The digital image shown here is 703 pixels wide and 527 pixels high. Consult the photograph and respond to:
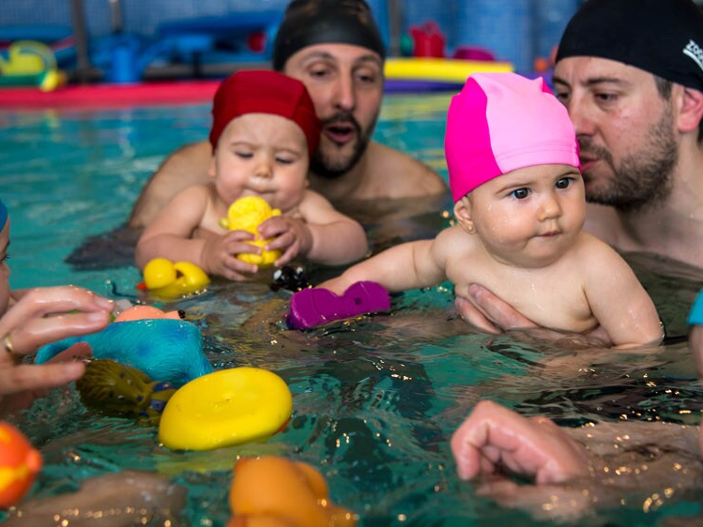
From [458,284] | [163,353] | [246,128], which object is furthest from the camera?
[246,128]

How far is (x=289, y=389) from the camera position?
280cm

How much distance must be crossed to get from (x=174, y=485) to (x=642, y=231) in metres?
2.60

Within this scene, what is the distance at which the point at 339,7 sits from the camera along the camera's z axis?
16.5ft

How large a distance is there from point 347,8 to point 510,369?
2.65 meters

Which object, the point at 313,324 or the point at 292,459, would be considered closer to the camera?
the point at 292,459

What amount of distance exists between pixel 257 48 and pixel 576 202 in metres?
8.30

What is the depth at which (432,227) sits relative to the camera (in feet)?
16.3

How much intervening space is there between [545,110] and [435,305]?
3.19 ft

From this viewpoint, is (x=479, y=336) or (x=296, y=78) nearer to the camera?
(x=479, y=336)

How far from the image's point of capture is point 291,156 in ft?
14.2

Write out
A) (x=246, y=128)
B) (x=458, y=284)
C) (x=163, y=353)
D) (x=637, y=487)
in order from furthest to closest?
1. (x=246, y=128)
2. (x=458, y=284)
3. (x=163, y=353)
4. (x=637, y=487)

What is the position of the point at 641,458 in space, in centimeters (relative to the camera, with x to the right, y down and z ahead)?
(65, 44, 226)

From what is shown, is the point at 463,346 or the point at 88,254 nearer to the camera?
the point at 463,346

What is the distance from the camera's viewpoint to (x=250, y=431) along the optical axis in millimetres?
2400

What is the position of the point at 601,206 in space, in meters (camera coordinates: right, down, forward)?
(1.10, -0.25, 4.45)

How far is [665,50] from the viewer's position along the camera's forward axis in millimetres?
3721

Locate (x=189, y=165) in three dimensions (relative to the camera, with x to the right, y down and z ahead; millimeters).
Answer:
(-809, -490, 5097)

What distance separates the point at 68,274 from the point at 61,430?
6.98ft

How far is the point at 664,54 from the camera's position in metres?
3.72

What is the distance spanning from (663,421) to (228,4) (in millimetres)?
10724

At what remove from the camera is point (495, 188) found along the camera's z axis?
123 inches

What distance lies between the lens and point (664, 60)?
146 inches
